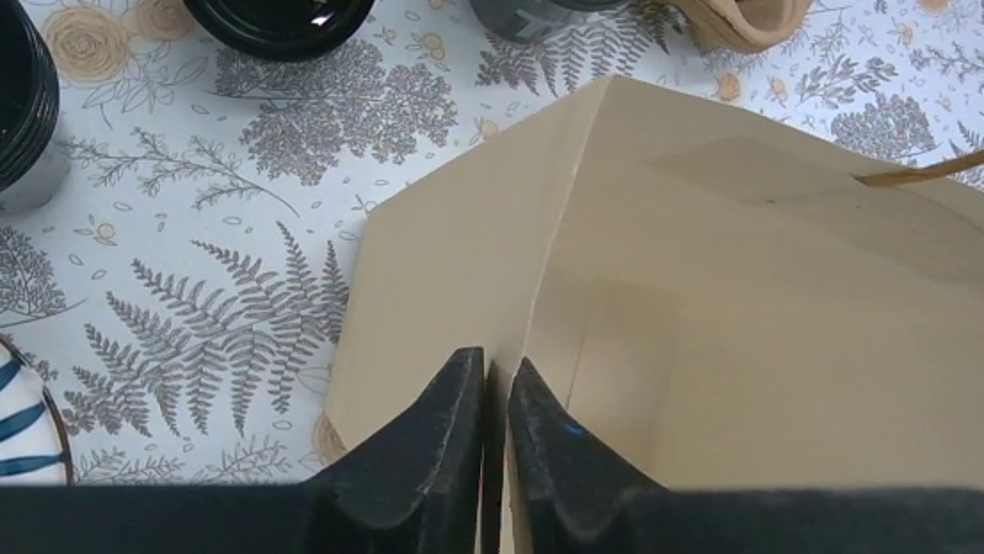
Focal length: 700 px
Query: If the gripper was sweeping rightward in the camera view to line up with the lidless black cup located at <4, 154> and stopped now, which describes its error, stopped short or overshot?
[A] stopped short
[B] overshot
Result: [B]
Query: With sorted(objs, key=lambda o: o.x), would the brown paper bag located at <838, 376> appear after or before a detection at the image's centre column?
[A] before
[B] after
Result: [B]
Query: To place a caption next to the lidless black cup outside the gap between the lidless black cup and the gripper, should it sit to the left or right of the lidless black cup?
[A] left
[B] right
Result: [A]
